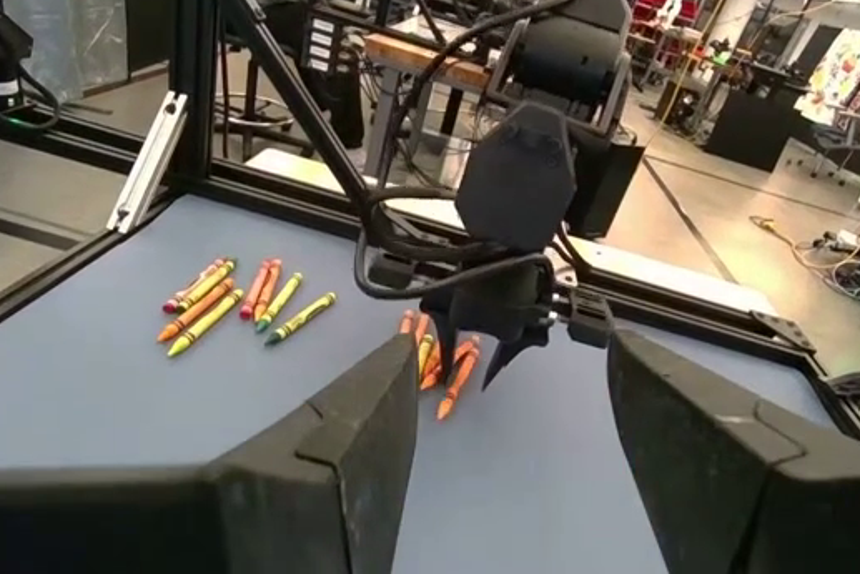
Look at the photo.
**Question:** If this photo were mirrored left-to-right, would the green crayon near (x=323, y=301) then appear to the right of the orange crayon near (x=190, y=315)?
**Answer:** no

**Question:** If a strip of tape covers one side edge of the picture far enough to hide the orange crayon near (x=190, y=315) but not the green crayon near (x=323, y=301), which edge is it on: right or left?
**Answer:** left

